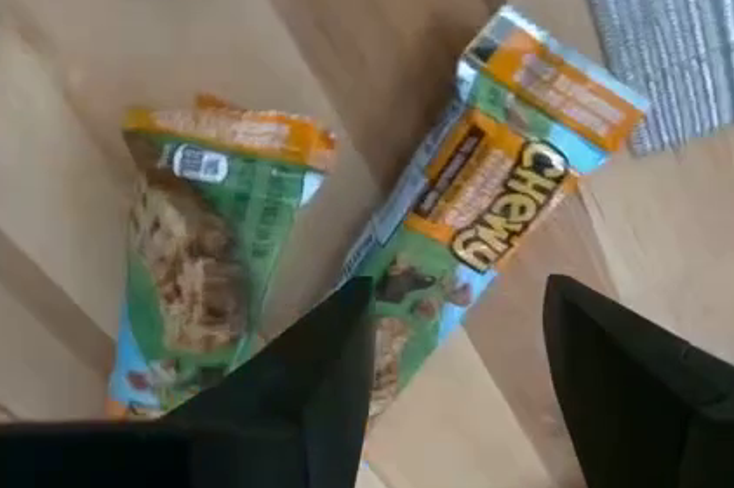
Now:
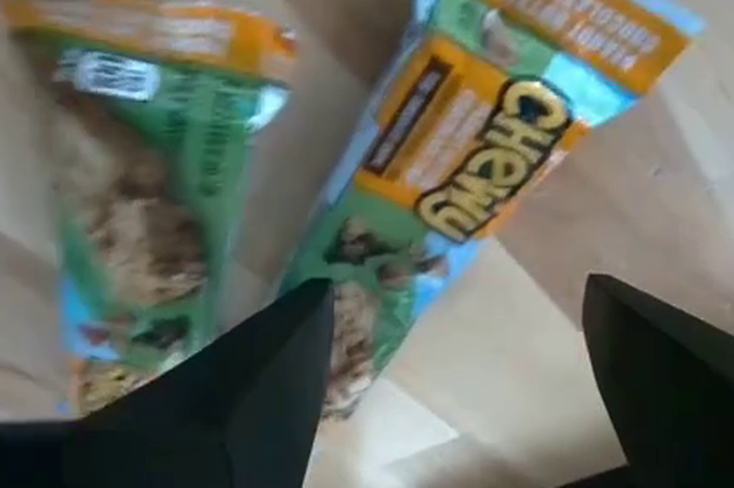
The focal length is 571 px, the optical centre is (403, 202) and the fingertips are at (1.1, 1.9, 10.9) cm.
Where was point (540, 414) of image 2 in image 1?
[468, 485]
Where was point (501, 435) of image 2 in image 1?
out of view
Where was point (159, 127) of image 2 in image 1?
[226, 202]
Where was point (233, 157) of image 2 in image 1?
[280, 226]
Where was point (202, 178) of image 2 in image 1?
[255, 242]
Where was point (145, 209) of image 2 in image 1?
[206, 267]
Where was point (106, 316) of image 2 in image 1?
[155, 362]
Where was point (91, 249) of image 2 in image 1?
[158, 301]
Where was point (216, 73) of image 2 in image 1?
[272, 162]
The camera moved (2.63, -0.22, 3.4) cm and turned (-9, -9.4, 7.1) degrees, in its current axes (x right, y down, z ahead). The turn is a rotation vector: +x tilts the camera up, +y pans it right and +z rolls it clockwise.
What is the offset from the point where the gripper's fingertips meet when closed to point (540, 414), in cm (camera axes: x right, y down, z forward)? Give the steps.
Match in image 1: (468, 485)
Lens distortion: small
Corrected for the turn = (468, 485) rotated by (9, 9.4, -7.1) degrees = (587, 373)
Parallax in x = 587 - 540 = 47 px
Pixels from centre = 587 - 403 = 184 px
Depth = (focal length * move right - pixels from centre * move ahead) / parallax = (571 * 2.63 - 184 * 3.4) / 47 = (1501.73 - 625.6) / 47 = 876.13 / 47 = 18.6 cm
Right of the camera = (x - centre x) * depth / focal length = (540 - 403) * 18.6 / 571 = 4.5 cm
Down from the camera = (y - centre y) * depth / focal length = (414 - 202) * 18.6 / 571 = 6.9 cm
From the fingertips = (right, down, depth) - fingertips = (4.5, 6.9, 18.6) - (1.1, 1.9, 10.9) = (3.4, 5.0, 7.7) cm
If I closed now, would that point be between the fingertips? no
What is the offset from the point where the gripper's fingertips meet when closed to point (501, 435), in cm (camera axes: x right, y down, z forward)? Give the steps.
Match in image 1: out of view, so can't triangulate
Depth by eye: about 18.8 cm
Right of the camera = (x - centre x) * depth / focal length = (501 - 403) * 18.8 / 571 = 3.2 cm
Down from the camera = (y - centre y) * depth / focal length = (435 - 202) * 18.8 / 571 = 7.7 cm
From the fingertips = (right, down, depth) - fingertips = (3.2, 7.7, 18.8) - (1.1, 1.9, 10.9) = (2.1, 5.8, 7.9) cm
If I closed now, would that point be between the fingertips? no
